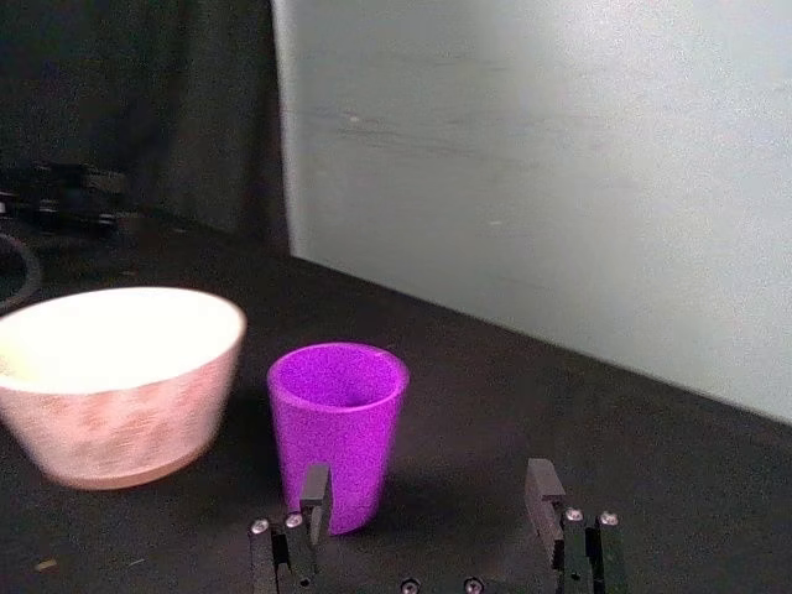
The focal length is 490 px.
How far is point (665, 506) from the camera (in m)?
0.295
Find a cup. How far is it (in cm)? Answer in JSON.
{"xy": [337, 427], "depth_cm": 21.1}
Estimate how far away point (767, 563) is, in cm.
25.9
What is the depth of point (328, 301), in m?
0.548
